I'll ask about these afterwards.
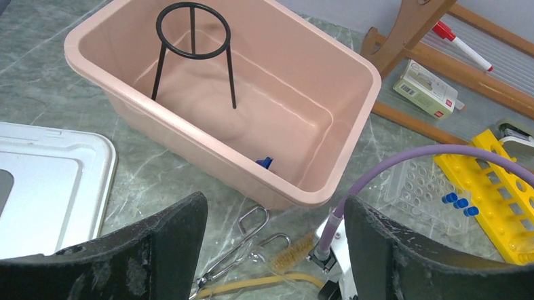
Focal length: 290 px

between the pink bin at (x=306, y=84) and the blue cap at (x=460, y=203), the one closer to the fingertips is the pink bin.
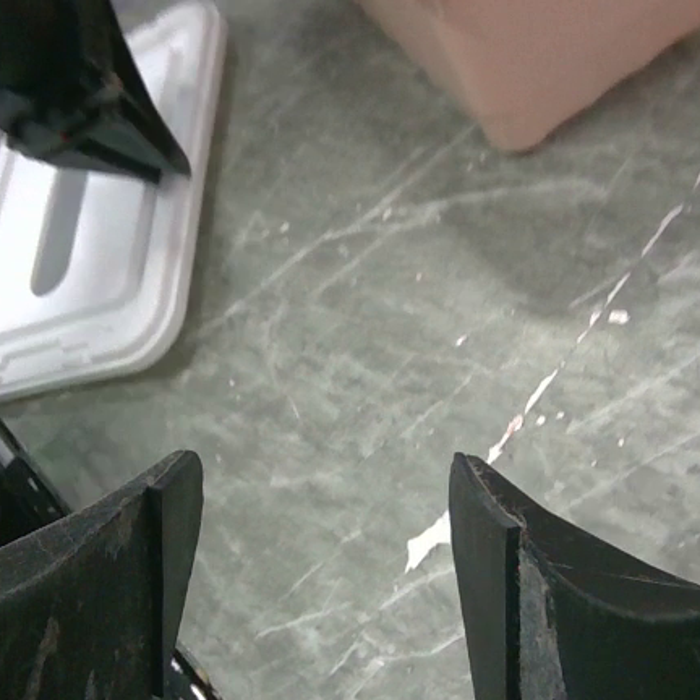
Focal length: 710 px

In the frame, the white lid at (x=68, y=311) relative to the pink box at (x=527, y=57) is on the left.
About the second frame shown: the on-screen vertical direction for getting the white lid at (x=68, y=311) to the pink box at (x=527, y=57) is up
